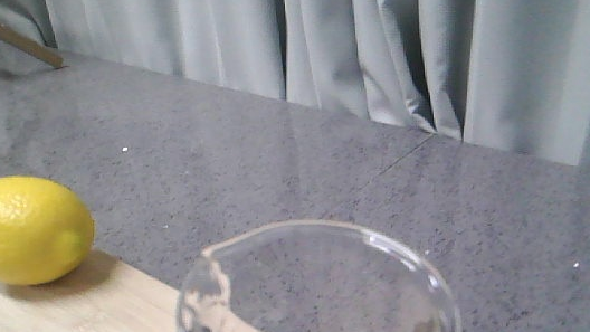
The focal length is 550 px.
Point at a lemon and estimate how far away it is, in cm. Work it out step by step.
Location: (24, 227)
Edge pixels: (24, 176), (24, 284)
Span in pixels = 284 - 176 = 108 px
Actual span ≈ 6.3 cm
Depth = focal length · actual span / span in pixels = 550 · 6.3 / 108 = 32.1 cm
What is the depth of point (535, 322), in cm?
31.7
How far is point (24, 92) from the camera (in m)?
0.74
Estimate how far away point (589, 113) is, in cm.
47.8
